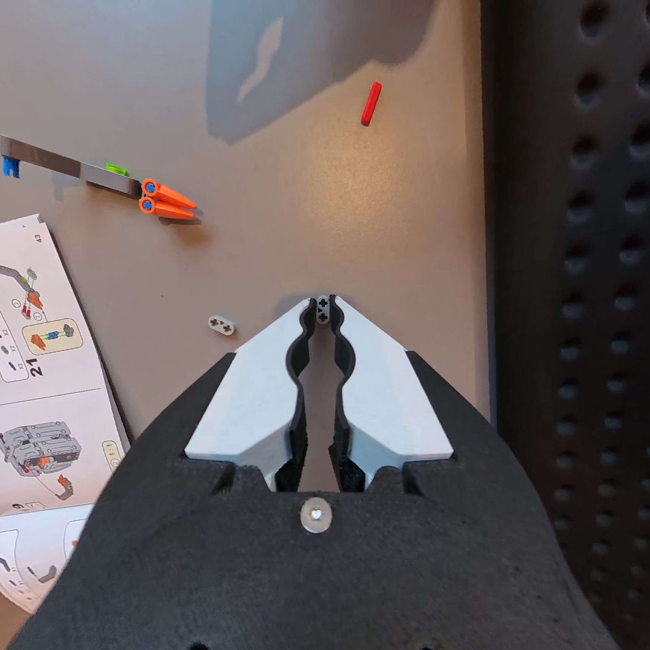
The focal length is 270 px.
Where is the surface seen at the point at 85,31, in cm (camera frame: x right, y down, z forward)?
(-11.2, -13.7, 12.7)

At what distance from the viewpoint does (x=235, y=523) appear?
0.049m

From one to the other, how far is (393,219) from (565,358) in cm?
11.1

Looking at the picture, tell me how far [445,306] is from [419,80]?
0.361 ft

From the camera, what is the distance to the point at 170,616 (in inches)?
1.55

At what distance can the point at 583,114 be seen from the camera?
11.0cm

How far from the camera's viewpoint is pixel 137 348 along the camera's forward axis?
0.166 meters

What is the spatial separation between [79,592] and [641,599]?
30.2 centimetres

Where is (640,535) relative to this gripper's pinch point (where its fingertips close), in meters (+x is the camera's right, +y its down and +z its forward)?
(0.187, 0.139, 0.008)

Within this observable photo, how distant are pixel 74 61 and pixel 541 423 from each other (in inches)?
11.66

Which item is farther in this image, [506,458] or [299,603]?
[506,458]

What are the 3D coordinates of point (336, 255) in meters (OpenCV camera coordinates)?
(0.006, -0.038, 0.149)

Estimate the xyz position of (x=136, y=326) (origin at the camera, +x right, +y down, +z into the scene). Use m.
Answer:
(-0.113, 0.001, 0.163)

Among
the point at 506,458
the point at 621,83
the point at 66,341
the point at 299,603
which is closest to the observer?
the point at 299,603

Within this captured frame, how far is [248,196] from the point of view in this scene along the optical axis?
0.469 ft

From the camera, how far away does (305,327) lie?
0.109 m

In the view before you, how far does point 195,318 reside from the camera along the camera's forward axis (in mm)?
160

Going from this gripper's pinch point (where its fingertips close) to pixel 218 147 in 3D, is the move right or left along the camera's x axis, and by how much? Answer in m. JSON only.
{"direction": "left", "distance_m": 0.053}

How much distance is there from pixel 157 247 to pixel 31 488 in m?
0.188

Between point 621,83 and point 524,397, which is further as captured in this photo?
point 524,397

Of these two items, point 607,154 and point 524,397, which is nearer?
point 607,154

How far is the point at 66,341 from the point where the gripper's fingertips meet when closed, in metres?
0.157

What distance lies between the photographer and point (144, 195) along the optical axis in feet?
0.459

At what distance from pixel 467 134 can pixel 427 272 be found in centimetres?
6.7

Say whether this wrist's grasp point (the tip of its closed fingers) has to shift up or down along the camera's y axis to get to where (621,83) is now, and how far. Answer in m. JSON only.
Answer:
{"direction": "up", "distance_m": 0.081}

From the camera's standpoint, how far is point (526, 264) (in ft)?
0.424

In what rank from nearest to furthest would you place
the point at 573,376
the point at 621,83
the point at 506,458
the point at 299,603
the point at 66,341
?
the point at 299,603, the point at 506,458, the point at 621,83, the point at 573,376, the point at 66,341
